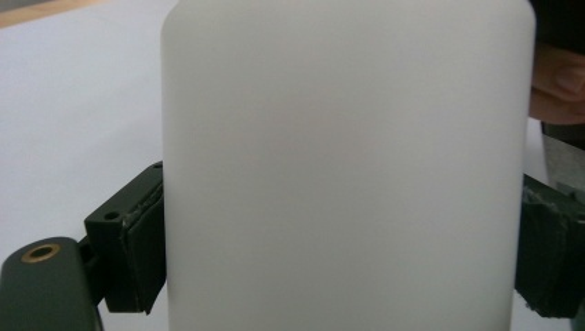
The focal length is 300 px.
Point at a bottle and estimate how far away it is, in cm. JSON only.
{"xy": [345, 159], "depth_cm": 5.8}
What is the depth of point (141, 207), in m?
0.070
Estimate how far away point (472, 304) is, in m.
0.060
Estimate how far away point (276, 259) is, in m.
0.061
